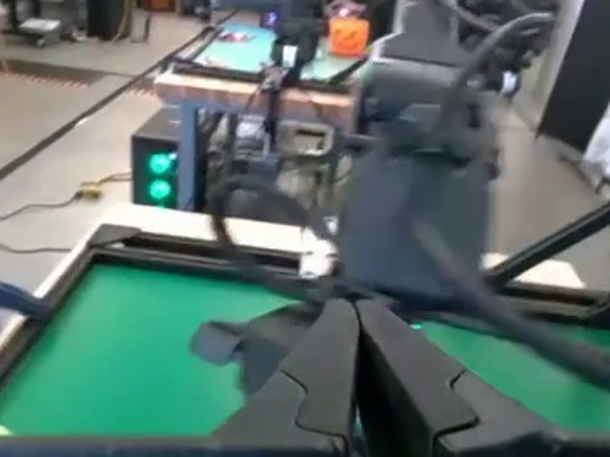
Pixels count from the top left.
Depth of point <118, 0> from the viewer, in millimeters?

5365 mm

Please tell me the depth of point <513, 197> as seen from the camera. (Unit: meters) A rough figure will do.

3.33 m

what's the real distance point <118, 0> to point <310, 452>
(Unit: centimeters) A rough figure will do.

607 cm

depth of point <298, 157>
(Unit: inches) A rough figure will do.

110 in

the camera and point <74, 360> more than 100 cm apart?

Nope

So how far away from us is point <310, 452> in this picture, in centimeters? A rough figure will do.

3 cm

